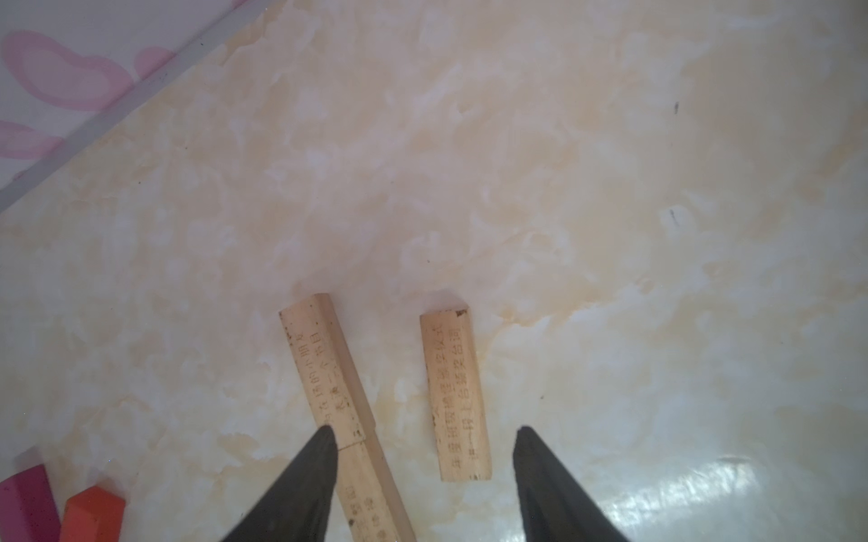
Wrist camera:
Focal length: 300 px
### The slanted wood block located at [366, 488] - right of the hand or not? True or false?
False.

### Say the move that gets the fingers lined up with the red block located at [95, 509]. Give it in inches. Just the number. Count left and down as positive.
8.2, 4.9

### Please report the distance between the lens and the slanted wood block located at [366, 488]. Give it in inches. Just the number.
6.0

